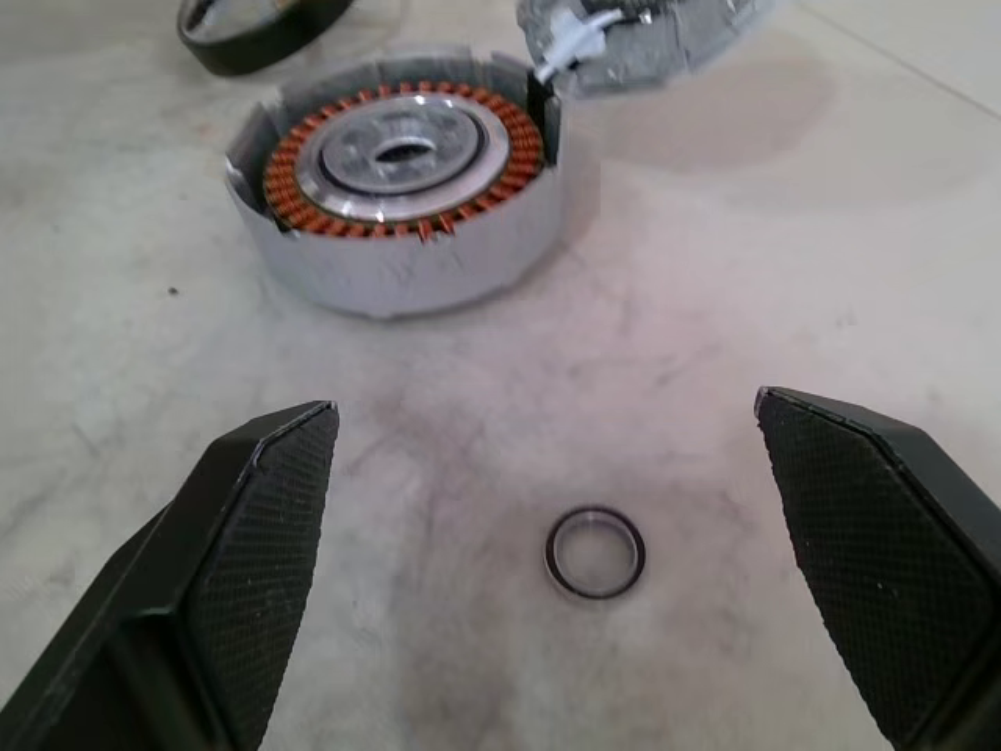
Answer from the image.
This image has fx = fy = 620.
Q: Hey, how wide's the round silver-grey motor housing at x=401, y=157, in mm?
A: 84 mm
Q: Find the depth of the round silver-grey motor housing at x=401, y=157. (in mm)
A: 176 mm
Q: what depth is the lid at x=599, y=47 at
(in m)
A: 0.164 m
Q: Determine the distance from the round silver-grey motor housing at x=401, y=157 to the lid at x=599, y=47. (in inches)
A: 2.4 in
